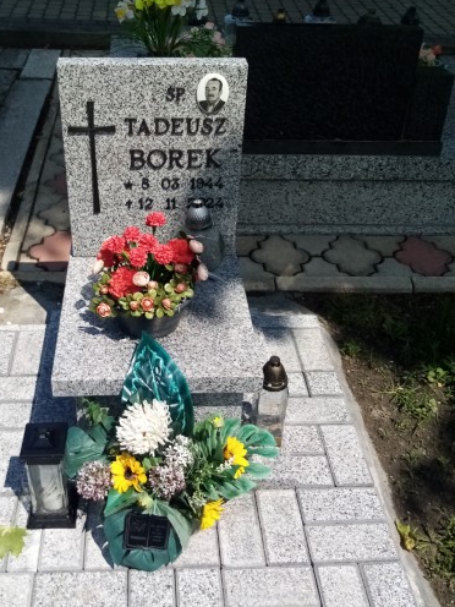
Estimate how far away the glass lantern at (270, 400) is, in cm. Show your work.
Endpoints: (272, 355), (279, 446)
Real span ≈ 24.2 cm
Span in pixels = √((279 - 272)² + (446 - 355)²) = 91 px
Focal length ≈ 590 px
Depth = focal length · real span / span in pixels = 590 · 24.2 / 91 = 156.9 cm
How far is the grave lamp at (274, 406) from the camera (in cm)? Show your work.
Endpoints: (273, 355), (279, 446)
Real span ≈ 24.3 cm
Span in pixels = √((279 - 273)² + (446 - 355)²) = 91 px
Depth = focal length · real span / span in pixels = 590 · 24.3 / 91 = 157.5 cm
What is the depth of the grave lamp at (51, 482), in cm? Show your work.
Endpoints: (42, 423), (54, 528)
Real span ≈ 25.2 cm
Span in pixels = √((54 - 42)² + (528 - 423)²) = 106 px
Depth = focal length · real span / span in pixels = 590 · 25.2 / 106 = 140.3 cm
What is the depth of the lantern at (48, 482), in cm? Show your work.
Endpoints: (42, 422), (54, 528)
Real span ≈ 25.4 cm
Span in pixels = √((54 - 42)² + (528 - 422)²) = 107 px
Depth = focal length · real span / span in pixels = 590 · 25.4 / 107 = 140.1 cm
